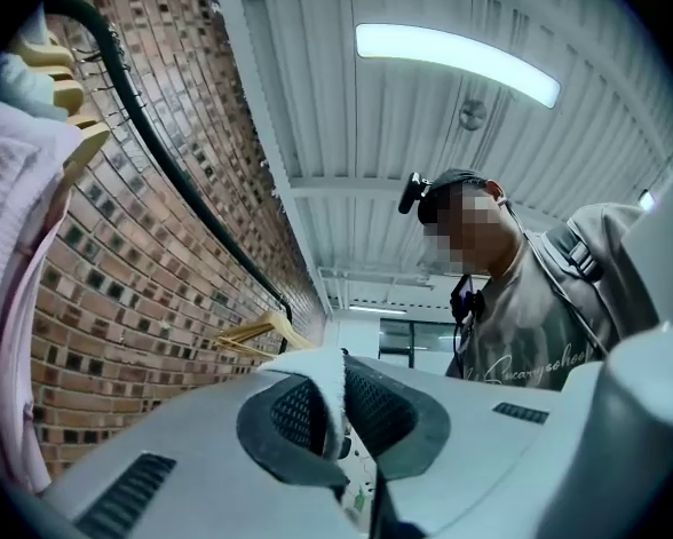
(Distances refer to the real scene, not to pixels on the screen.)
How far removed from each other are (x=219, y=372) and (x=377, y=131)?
2.00 m

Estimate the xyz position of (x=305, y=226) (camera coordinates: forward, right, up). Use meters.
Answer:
(2.278, -0.423, 0.589)

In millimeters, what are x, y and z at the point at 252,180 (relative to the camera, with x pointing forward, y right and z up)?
(946, -519, 557)

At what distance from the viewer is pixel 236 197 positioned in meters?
0.84

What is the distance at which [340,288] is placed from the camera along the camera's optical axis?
3.33 metres

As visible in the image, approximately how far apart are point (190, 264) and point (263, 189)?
733mm

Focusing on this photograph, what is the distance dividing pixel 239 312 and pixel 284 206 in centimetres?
95.9

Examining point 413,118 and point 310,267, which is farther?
point 310,267

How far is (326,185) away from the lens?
1.55 metres

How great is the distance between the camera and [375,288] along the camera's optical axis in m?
3.66

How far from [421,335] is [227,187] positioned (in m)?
4.99

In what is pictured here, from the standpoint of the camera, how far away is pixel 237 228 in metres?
0.89

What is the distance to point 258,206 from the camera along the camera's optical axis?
1.06 m

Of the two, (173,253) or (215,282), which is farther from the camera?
(215,282)

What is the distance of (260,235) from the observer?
113.6cm

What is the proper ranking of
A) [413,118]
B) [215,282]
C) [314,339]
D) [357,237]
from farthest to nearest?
[314,339] > [357,237] > [413,118] > [215,282]

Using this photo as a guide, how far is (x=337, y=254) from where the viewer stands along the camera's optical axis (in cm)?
275.3
